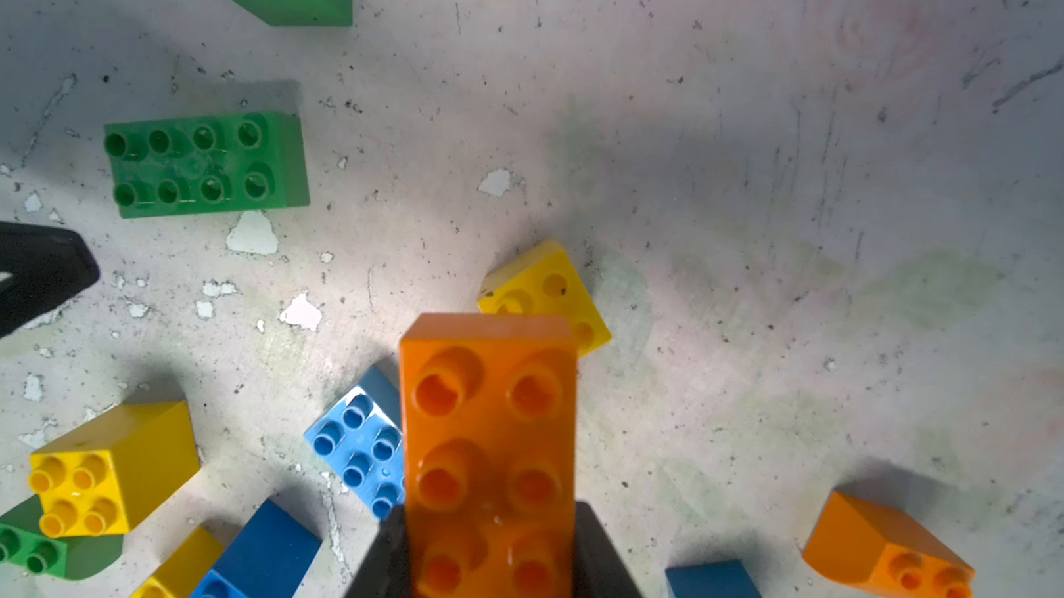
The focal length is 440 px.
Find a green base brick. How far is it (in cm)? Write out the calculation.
Pixel: (208, 163)
Edge pixels: (112, 171), (303, 158)
Size in pixels = sqrt((303 - 112)^2 + (171 - 158)^2) = 191 px
Actual size ≈ 6.8 cm
Depth = focal length * actual size / size in pixels = 440 * 6.8 / 191 = 15.7 cm
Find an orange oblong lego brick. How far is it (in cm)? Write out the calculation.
Pixel: (484, 368)
Edge pixels: (405, 481), (573, 481)
Size in pixels = 573 - 405 = 168 px
Actual size ≈ 2.9 cm
Depth = focal length * actual size / size in pixels = 440 * 2.9 / 168 = 7.6 cm
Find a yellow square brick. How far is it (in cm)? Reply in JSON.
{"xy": [108, 470], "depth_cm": 15.9}
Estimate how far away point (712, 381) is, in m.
0.179
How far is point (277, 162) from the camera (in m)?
0.158
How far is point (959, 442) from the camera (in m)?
0.177
